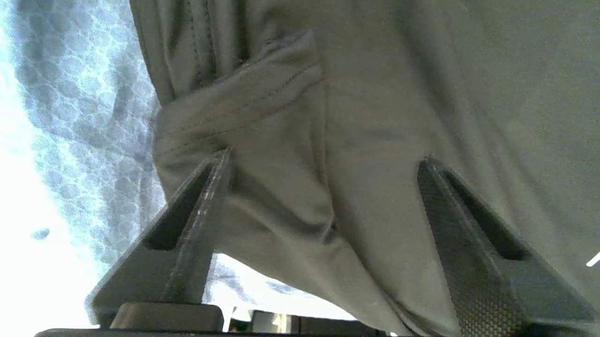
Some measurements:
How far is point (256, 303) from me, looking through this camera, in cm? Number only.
19.9
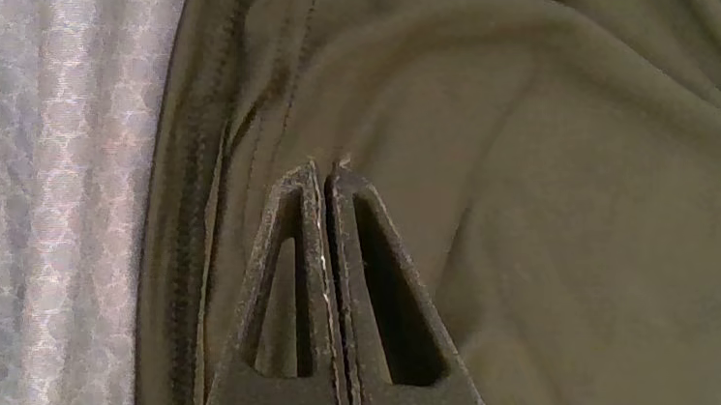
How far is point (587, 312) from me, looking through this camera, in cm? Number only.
24.9
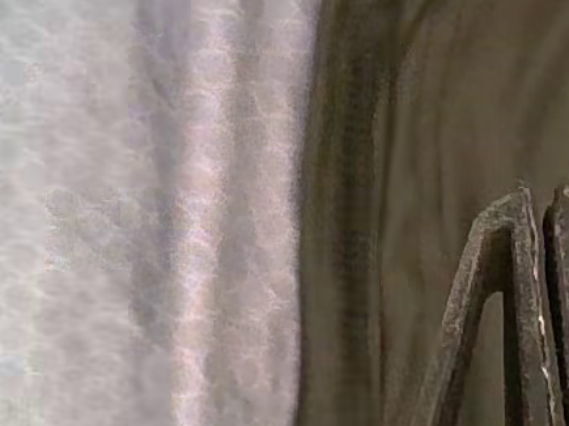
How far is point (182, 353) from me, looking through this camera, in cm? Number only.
20.1
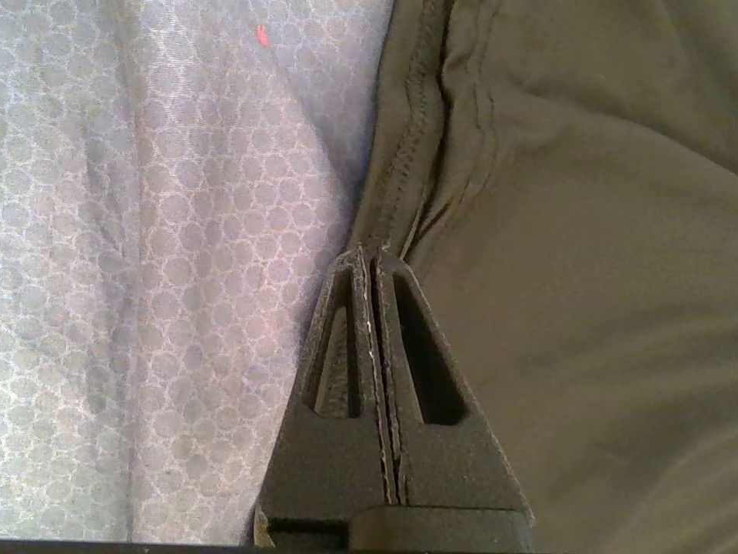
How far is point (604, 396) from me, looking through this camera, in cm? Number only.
21.6
